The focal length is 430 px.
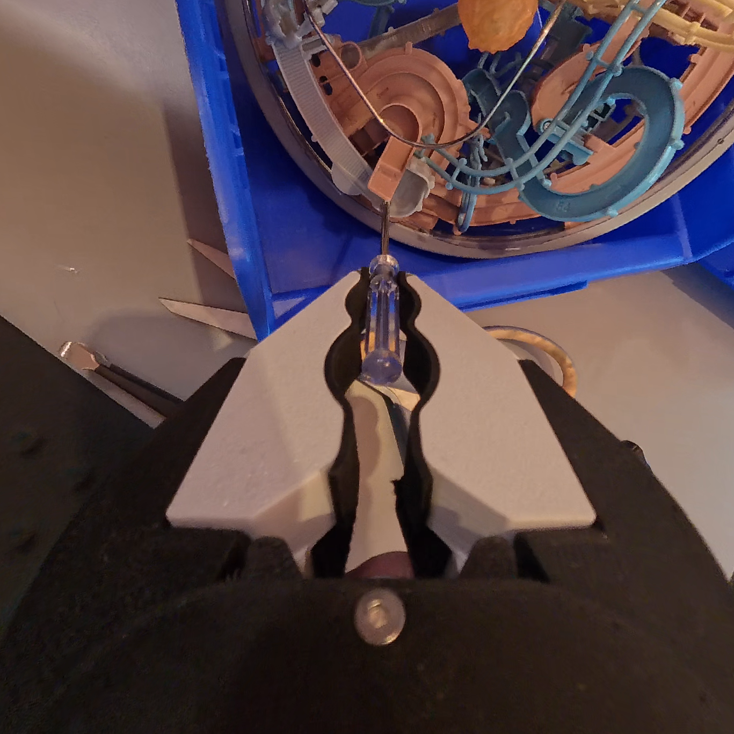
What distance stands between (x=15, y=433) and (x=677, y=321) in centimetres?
33.2

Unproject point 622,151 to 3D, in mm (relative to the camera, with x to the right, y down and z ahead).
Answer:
(102, -87, 158)

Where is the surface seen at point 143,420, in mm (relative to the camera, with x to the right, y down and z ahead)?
(-94, 20, 191)

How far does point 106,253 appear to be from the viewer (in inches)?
7.29

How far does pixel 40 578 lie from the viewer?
0.204 feet

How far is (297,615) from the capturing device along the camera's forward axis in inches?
2.10

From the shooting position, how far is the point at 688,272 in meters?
0.26

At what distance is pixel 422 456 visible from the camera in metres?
0.07

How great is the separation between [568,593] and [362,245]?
0.18 metres

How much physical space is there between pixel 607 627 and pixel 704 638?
0.044ft

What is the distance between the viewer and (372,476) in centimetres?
21.3

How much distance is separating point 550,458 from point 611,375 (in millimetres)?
203

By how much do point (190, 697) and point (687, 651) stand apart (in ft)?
0.18

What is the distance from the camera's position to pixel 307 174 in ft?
0.61

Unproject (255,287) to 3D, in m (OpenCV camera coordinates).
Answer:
(-0.028, -0.021, 0.110)

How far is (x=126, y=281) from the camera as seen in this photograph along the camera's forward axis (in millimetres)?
187

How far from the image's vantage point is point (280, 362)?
9.4 centimetres
